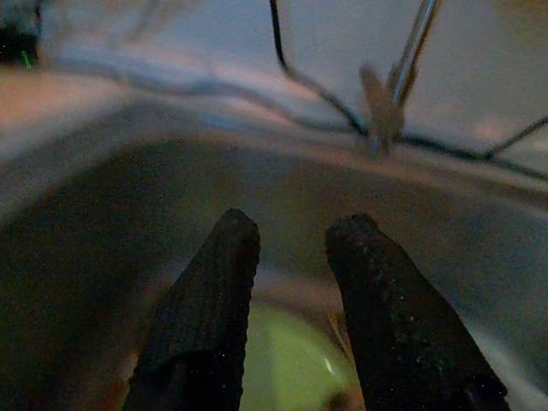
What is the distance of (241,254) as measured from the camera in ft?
0.259

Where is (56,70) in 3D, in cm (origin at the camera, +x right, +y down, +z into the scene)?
(-23.8, -14.4, 37.0)

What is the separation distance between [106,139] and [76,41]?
0.203 meters

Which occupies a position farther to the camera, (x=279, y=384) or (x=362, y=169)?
(x=362, y=169)

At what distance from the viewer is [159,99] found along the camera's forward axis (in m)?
0.354

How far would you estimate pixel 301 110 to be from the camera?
0.390m

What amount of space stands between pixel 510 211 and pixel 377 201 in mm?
135

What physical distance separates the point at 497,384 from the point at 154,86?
16.17 inches

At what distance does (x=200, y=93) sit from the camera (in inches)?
15.43

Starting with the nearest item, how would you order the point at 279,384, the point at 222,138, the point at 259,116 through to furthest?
1. the point at 279,384
2. the point at 222,138
3. the point at 259,116

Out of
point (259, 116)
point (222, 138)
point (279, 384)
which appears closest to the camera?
point (279, 384)

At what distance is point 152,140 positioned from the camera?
0.939 ft

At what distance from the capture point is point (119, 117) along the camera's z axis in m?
0.297

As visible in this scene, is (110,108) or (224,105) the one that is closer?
(110,108)

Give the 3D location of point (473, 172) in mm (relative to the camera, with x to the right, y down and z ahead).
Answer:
(221, -33, 377)

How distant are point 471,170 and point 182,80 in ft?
1.123

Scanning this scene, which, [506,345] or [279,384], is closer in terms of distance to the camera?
[279,384]

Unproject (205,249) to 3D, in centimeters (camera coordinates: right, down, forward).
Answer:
(-1.6, 1.1, 7.9)

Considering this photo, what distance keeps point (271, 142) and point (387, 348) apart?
283 mm

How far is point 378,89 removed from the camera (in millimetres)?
319

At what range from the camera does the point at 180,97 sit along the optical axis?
1.243ft

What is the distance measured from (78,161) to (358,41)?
0.986 ft

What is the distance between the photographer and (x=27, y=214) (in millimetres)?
175
